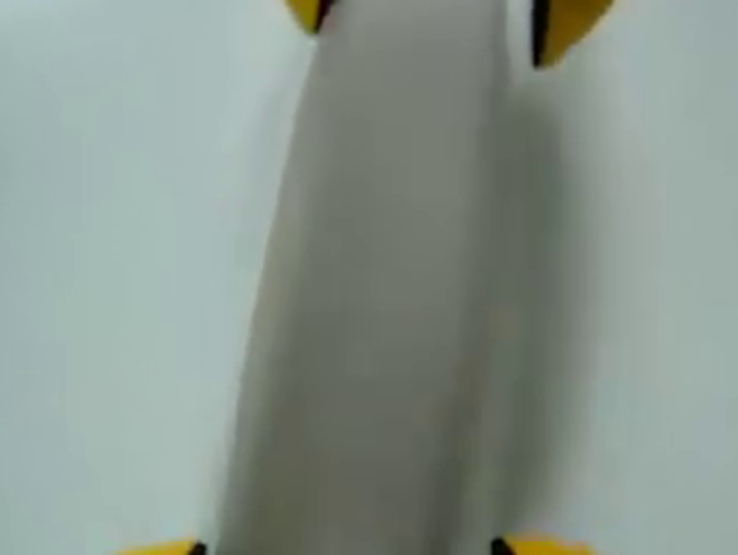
### Work out how far the spot at pixel x=707, y=191 is from the spot at pixel x=352, y=352. (in cm)
14.7 centimetres.

### Estimate the distance that separates the spot at pixel x=716, y=352 and the spot at pixel x=390, y=422. (in cm)
12.0 centimetres.

### Can you tell how far the spot at pixel x=707, y=191 is from the camera, in cm?
14.3 centimetres.

### Looking at this photo, what's the depth of the spot at pixel x=123, y=544, in cm?
11.8 centimetres.

